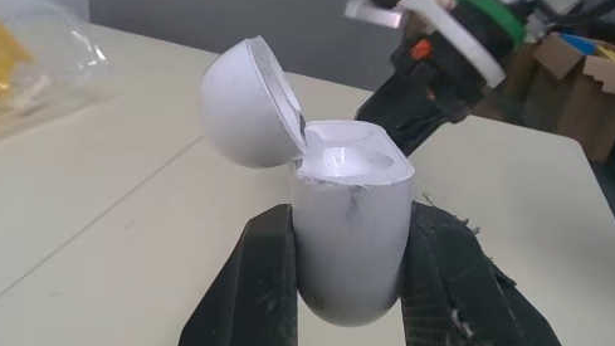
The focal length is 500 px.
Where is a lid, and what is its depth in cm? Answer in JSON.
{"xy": [253, 120], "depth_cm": 7.9}
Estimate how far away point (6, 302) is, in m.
0.265
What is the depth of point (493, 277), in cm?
6.8
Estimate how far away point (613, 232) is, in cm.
41.6
